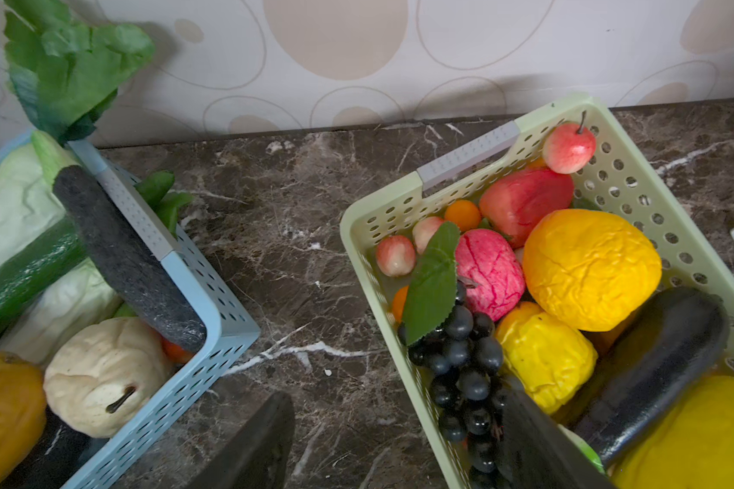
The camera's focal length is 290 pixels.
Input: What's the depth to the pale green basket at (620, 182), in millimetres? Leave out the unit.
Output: 218
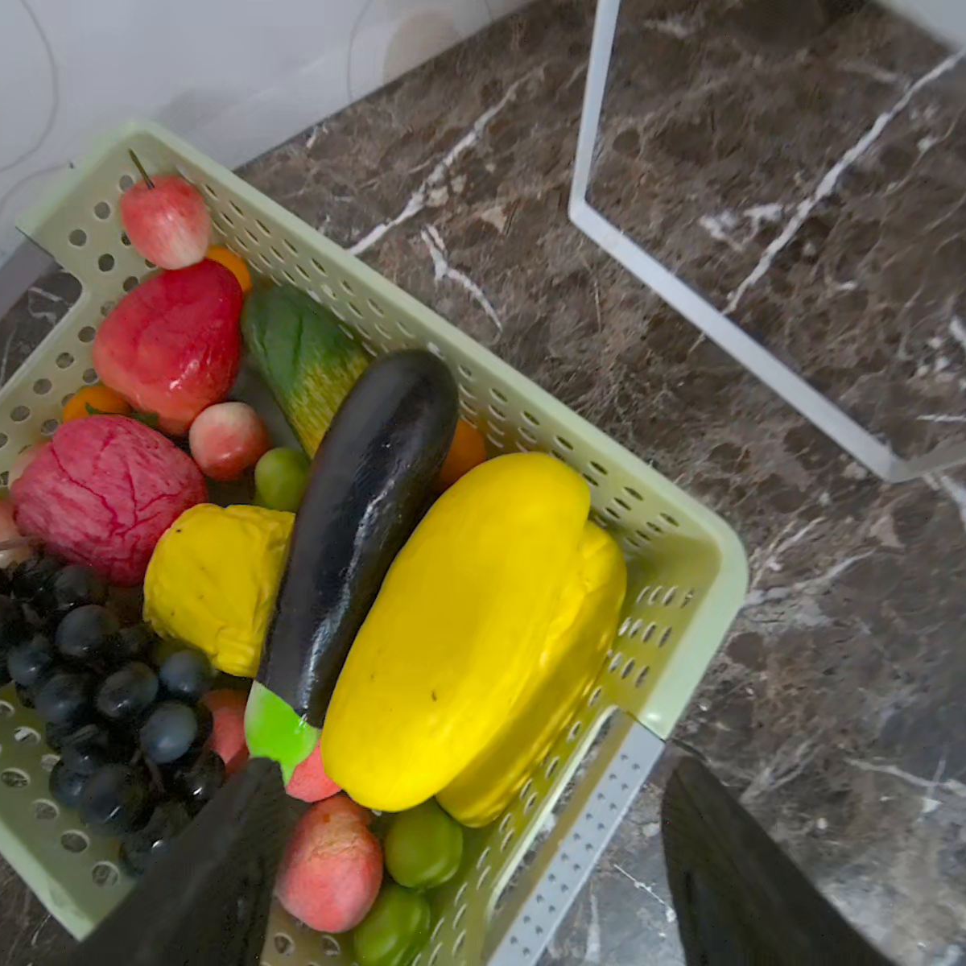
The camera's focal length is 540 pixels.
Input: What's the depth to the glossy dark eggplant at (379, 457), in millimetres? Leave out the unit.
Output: 187
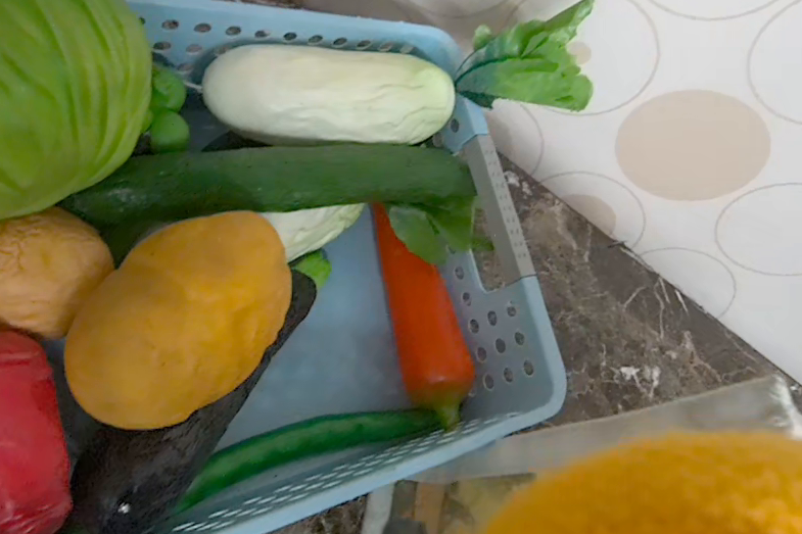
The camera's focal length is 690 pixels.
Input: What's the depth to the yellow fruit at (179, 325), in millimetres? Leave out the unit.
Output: 239
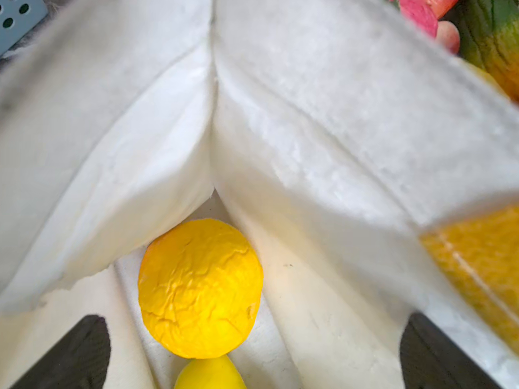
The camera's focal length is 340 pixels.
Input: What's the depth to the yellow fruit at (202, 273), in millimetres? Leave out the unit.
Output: 176
